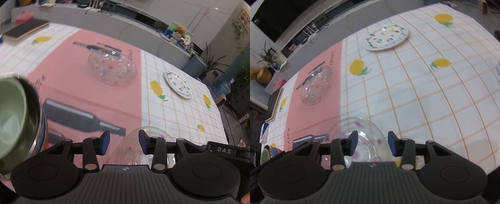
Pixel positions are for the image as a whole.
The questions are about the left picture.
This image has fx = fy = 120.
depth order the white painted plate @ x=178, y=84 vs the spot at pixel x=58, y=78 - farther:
The white painted plate @ x=178, y=84
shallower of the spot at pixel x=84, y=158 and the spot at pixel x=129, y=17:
The spot at pixel x=84, y=158
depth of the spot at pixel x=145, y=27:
128.2 cm
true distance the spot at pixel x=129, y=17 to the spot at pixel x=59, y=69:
155.6 cm
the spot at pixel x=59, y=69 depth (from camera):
24.7 cm
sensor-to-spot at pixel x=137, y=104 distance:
28.2 cm
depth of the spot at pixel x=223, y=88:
169.5 cm
